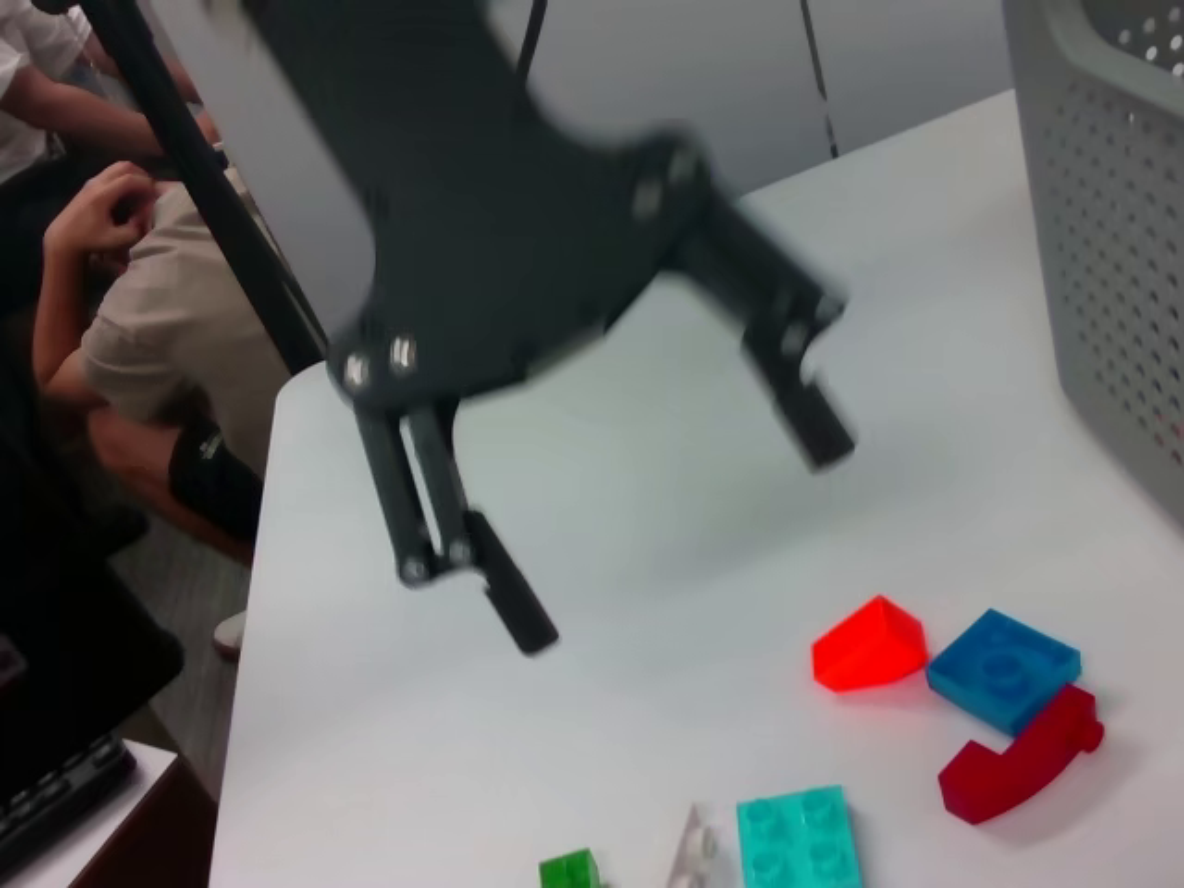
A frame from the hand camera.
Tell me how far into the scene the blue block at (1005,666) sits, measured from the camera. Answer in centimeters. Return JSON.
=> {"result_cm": 34.0}
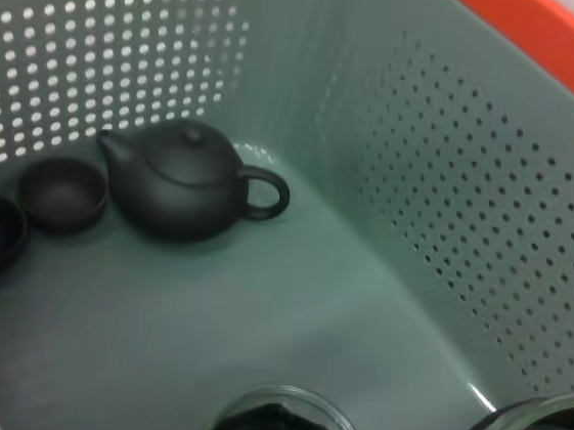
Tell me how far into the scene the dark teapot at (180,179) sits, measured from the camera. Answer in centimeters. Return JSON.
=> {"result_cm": 34.6}
